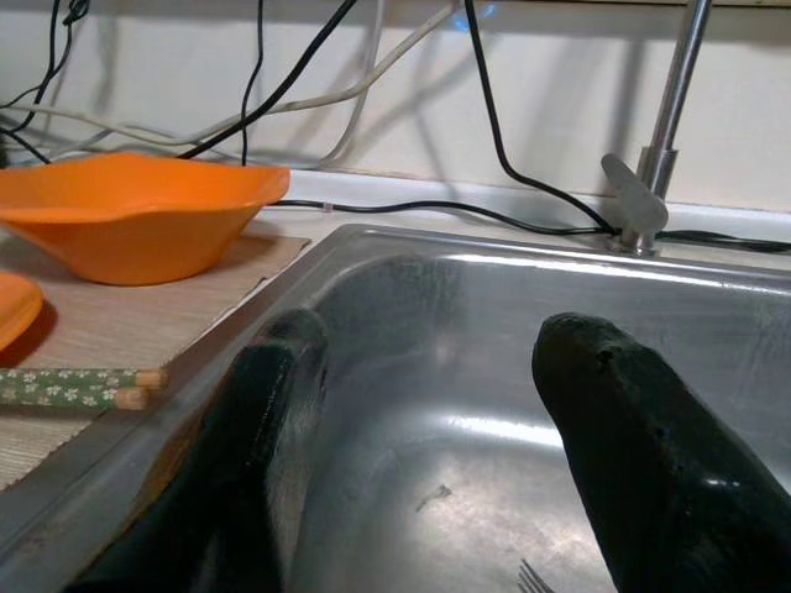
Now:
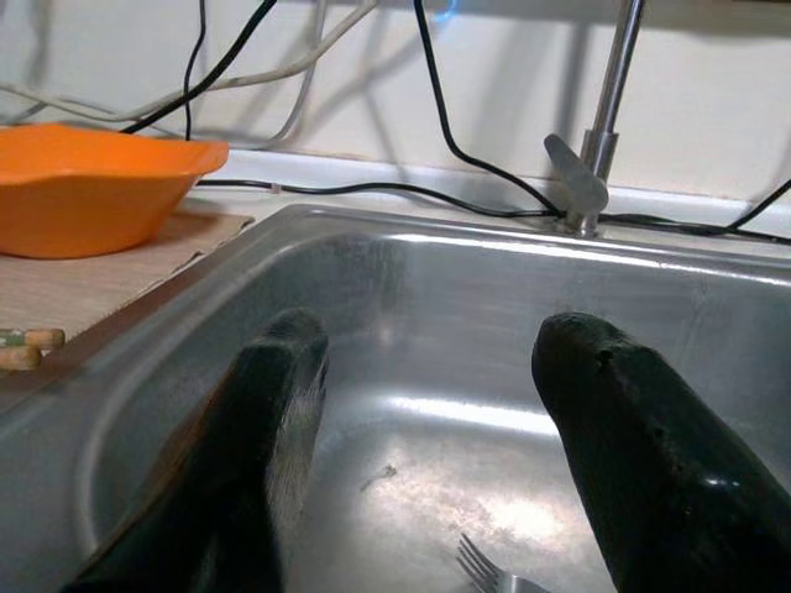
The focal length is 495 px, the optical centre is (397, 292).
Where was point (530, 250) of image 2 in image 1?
[585, 269]
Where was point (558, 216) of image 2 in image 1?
[612, 234]
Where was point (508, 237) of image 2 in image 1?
[561, 257]
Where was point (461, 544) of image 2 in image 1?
[521, 569]
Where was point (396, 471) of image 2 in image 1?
[450, 491]
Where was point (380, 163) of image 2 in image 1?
[429, 181]
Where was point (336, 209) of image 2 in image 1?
[388, 229]
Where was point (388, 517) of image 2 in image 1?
[444, 538]
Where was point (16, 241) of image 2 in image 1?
[100, 270]
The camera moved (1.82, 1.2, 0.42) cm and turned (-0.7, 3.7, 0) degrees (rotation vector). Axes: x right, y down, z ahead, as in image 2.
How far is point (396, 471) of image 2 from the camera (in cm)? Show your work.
In image 1: (450, 491)
Lens distortion: small
Corrected for the turn = (450, 491) rotated by (0.7, -3.7, 0) degrees = (418, 483)
Disparity in x = 418 - 396 = 22 px
Pixels from centre = 418 - 397 = 21 px
Depth = (focal length * move right - pixels from centre * move ahead) / disparity = (495 * 1.82 - 21 * 0.42) / 22 = (900.9 - 8.82) / 22 = 892.08 / 22 = 40.5 cm
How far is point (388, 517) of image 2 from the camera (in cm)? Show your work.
In image 1: (444, 538)
Lens distortion: small
Corrected for the turn = (444, 538) rotated by (0.7, -3.7, 0) degrees = (412, 530)
Disparity in x = 412 - 388 = 24 px
Pixels from centre = 412 - 397 = 15 px
Depth = (focal length * move right - pixels from centre * move ahead) / disparity = (495 * 1.82 - 15 * 0.42) / 24 = (900.9 - 6.3) / 24 = 894.6 / 24 = 37.3 cm
